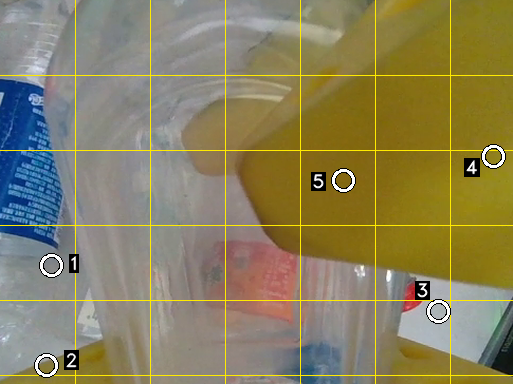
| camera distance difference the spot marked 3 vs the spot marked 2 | 305 mm. |
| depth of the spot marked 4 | 34 mm. |
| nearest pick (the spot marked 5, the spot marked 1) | The spot marked 5. |
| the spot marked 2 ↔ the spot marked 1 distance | 181 mm. |
